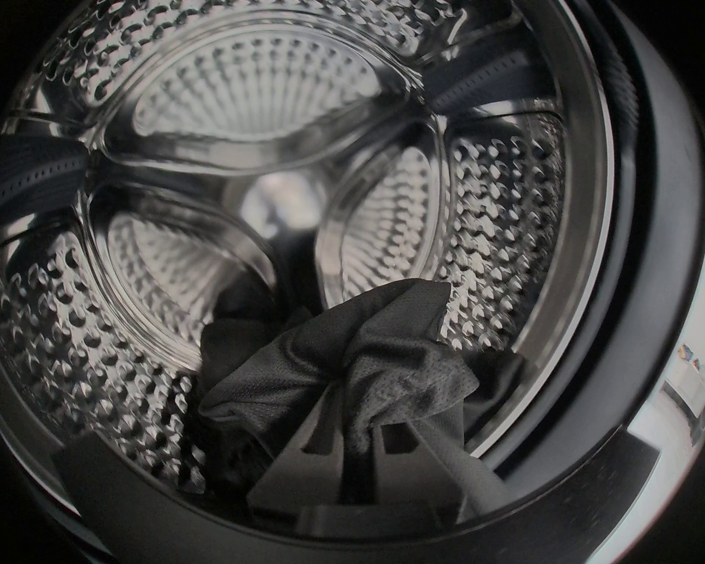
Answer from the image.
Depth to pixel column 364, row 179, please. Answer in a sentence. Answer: Measured from the camera, pixel column 364, row 179 is 19.6 cm away.
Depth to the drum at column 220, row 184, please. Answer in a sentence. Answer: Measured from the camera, the drum at column 220, row 184 is 13.6 cm away.
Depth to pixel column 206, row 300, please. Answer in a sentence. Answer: Measured from the camera, pixel column 206, row 300 is 20.4 cm away.
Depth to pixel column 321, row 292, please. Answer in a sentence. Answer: Measured from the camera, pixel column 321, row 292 is 21.2 cm away.
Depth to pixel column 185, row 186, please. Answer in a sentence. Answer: Measured from the camera, pixel column 185, row 186 is 12.8 cm away.
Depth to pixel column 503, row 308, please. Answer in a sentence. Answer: Measured from the camera, pixel column 503, row 308 is 19.8 cm away.
